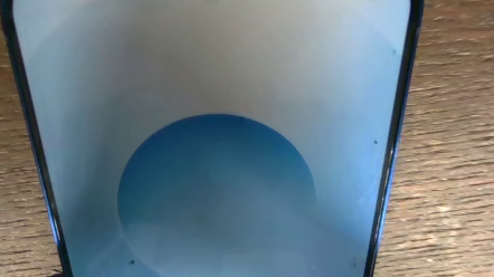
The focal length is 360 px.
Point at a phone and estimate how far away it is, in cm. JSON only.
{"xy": [212, 78], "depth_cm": 7.1}
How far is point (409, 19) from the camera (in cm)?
6.6
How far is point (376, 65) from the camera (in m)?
0.070
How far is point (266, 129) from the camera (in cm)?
7.5
